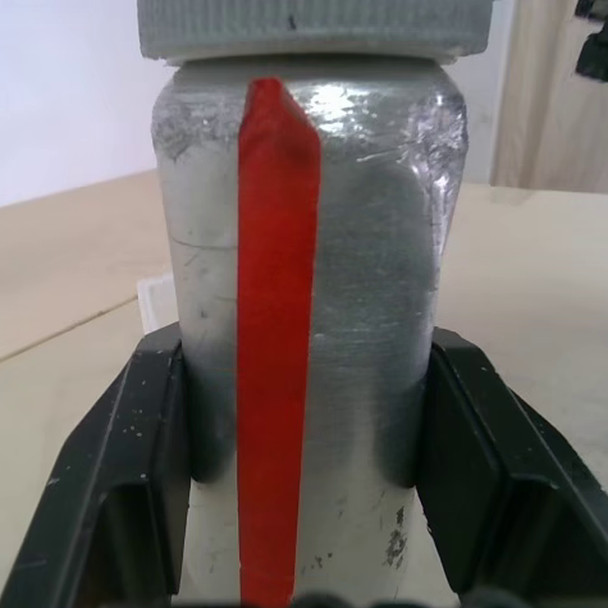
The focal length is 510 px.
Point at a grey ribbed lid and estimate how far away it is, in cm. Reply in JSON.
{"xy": [181, 31], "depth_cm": 6.1}
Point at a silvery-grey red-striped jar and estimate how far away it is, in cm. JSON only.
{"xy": [385, 114], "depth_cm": 6.0}
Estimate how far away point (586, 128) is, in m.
0.896
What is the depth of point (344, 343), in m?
0.067
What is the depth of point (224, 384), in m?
0.073
